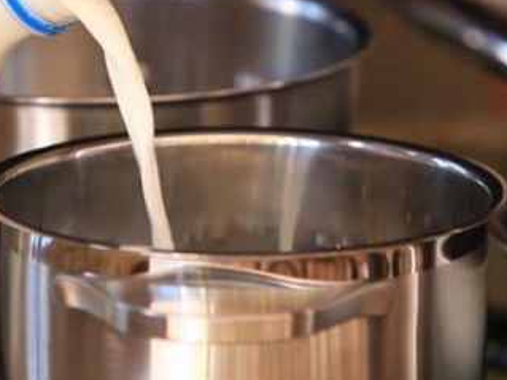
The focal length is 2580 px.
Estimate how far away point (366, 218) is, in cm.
104.9
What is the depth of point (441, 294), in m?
0.92
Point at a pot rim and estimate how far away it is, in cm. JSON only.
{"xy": [226, 132], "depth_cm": 103.3}
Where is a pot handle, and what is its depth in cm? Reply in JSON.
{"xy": [220, 302], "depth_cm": 87.6}
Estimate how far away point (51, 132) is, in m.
1.05
